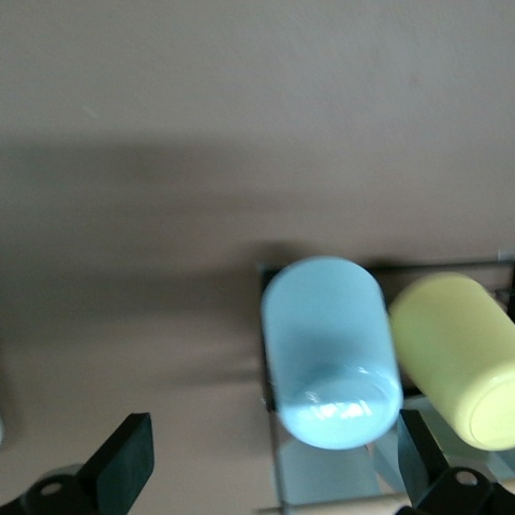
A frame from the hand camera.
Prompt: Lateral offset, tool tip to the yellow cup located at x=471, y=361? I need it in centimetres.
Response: 9.7 centimetres to the right

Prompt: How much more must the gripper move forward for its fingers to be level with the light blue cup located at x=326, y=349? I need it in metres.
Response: 0.039 metres

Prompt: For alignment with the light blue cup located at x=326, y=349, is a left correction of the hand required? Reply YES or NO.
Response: NO

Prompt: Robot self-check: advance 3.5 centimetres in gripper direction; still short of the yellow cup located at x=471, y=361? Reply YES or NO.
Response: YES

